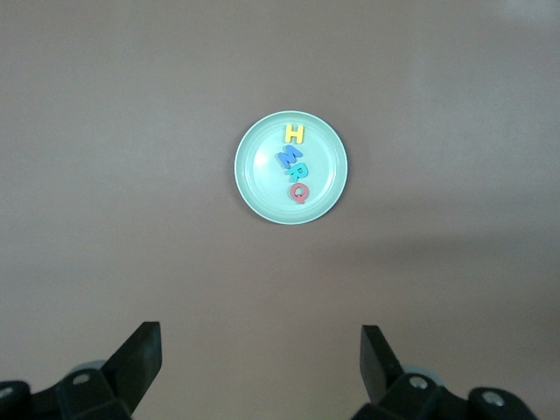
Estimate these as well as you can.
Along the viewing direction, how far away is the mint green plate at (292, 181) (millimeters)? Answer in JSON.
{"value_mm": 620}
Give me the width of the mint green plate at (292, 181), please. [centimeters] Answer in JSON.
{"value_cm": 19.8}
